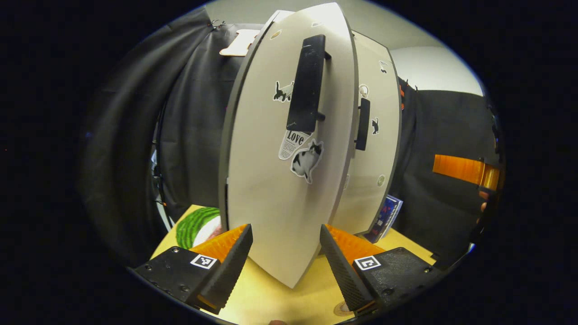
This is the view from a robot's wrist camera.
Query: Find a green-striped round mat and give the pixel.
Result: column 196, row 223
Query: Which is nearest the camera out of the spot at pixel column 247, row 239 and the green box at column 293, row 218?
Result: Not found
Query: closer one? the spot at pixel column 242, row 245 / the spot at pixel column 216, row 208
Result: The spot at pixel column 242, row 245
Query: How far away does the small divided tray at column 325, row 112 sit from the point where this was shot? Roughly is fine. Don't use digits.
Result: No small divided tray in this image
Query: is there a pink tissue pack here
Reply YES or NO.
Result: NO
